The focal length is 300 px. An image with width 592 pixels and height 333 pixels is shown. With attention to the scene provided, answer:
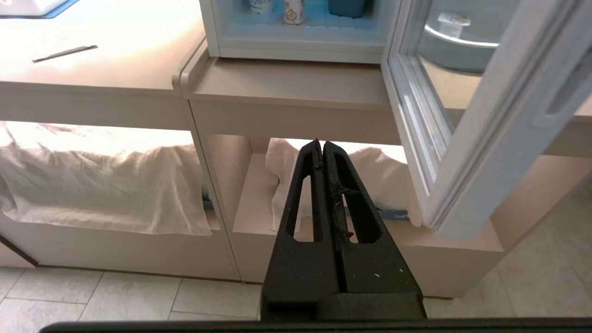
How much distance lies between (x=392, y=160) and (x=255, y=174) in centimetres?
47.0

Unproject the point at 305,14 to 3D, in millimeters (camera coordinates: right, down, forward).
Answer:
(19, -330, 651)

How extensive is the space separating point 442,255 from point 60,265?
1.422 m

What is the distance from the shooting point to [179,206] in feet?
2.885

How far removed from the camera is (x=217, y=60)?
61.3cm

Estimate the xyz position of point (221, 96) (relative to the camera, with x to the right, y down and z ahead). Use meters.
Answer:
(-0.135, -0.126, 0.540)

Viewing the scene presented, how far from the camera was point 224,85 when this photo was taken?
1.826 ft

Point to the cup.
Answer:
(294, 11)

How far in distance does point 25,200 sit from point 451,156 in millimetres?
1202

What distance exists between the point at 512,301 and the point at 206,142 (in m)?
1.315

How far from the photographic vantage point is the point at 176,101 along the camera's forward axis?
0.563m

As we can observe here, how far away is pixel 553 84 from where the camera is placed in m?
0.187

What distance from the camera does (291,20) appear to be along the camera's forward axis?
0.606m

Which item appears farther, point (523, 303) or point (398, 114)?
point (523, 303)

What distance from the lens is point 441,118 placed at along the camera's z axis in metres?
0.377

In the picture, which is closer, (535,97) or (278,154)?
(535,97)

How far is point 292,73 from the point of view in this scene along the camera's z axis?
23.00 inches

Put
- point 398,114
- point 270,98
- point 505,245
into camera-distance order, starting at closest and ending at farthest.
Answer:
point 398,114 → point 270,98 → point 505,245

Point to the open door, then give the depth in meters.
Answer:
(490, 138), 0.229 meters
